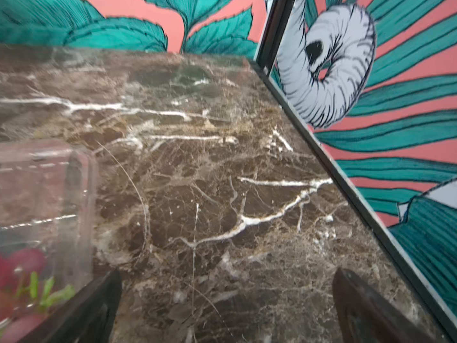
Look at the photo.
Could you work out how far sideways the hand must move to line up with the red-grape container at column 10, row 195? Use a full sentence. The left/right displacement of the red-grape container at column 10, row 195 relative to the tool tip is 0.177m left.
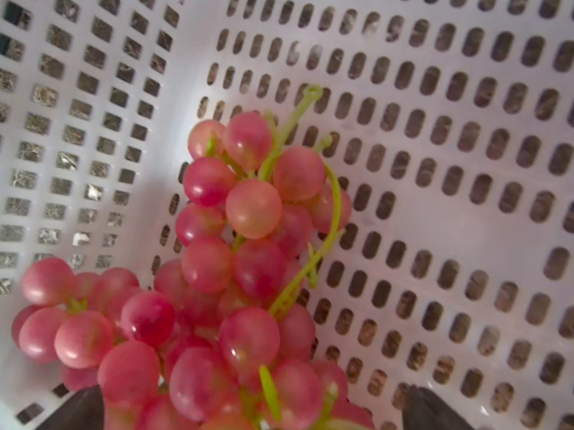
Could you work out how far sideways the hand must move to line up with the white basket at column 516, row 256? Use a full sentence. The left/right displacement of the white basket at column 516, row 256 relative to the tool tip is 0.093m right.
